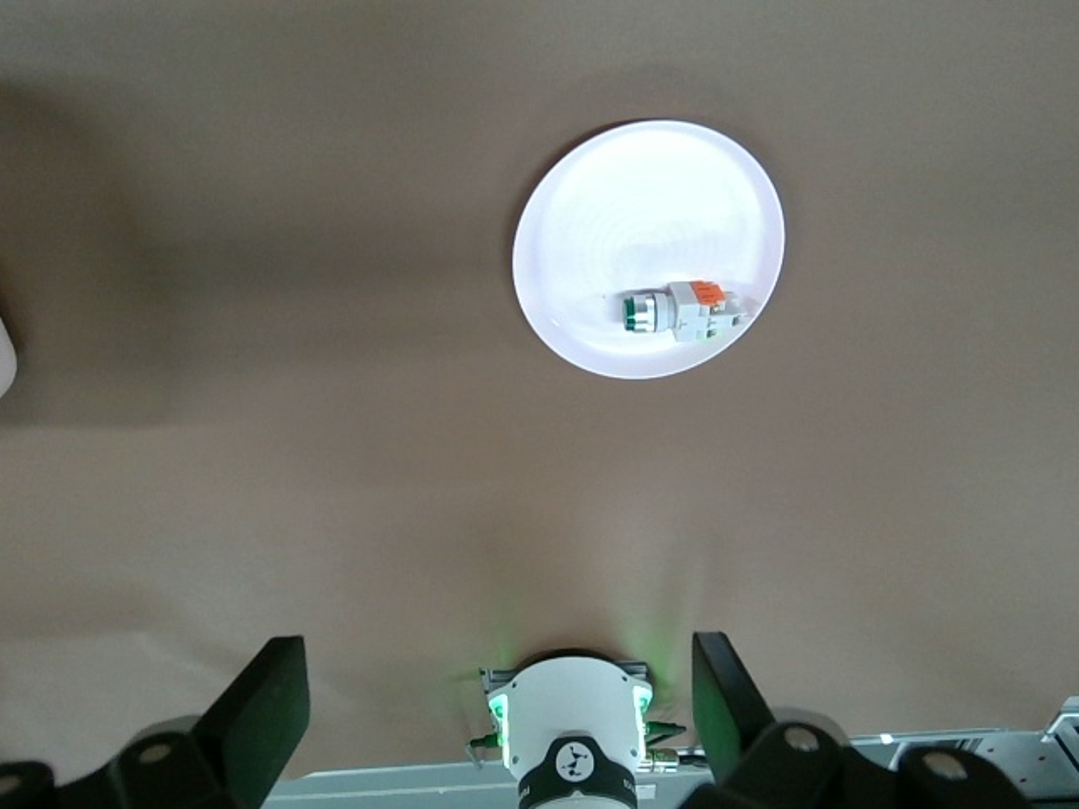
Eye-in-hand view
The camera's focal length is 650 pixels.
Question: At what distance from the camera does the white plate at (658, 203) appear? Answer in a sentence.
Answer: The depth of the white plate at (658, 203) is 0.44m.

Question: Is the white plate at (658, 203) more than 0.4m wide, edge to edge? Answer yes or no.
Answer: No.

